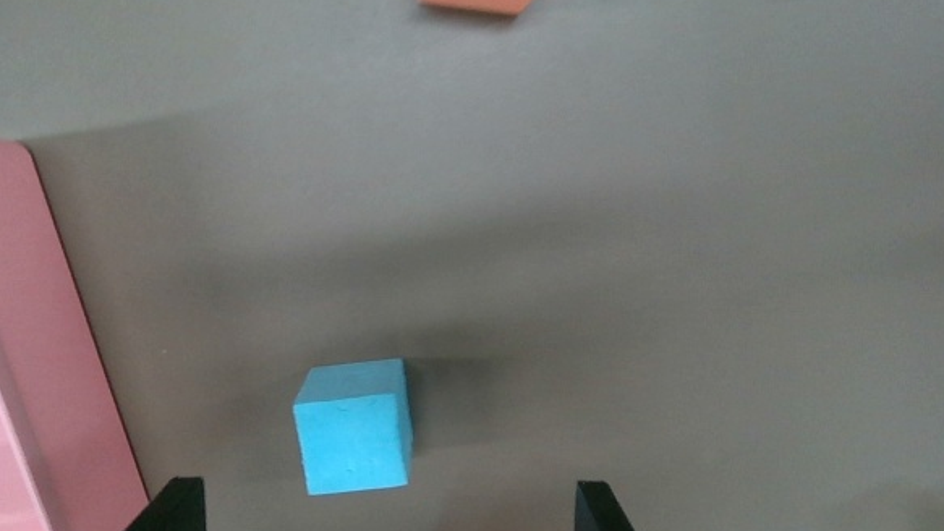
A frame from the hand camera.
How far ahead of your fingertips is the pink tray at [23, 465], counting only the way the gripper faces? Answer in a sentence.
The approach depth from the fingertips to the pink tray at [23, 465] is about 0.153 m.
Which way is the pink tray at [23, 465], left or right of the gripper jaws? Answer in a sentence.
To grasp the pink tray at [23, 465], the jaws have to slide left.
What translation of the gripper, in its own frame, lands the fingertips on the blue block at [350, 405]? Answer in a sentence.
The TCP reaches the blue block at [350, 405] after a tool-frame translation of 0.037 m to the left, 0.040 m down and 0.194 m forward.
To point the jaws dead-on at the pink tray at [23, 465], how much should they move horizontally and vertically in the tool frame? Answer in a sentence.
To center the pink tray at [23, 465] on the tool axis, the gripper moves 0.202 m to the left and 0.059 m down.
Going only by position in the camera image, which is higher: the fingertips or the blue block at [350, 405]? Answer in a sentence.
In the camera image, the blue block at [350, 405] appears higher than the fingertips.
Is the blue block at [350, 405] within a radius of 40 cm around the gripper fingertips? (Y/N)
Y
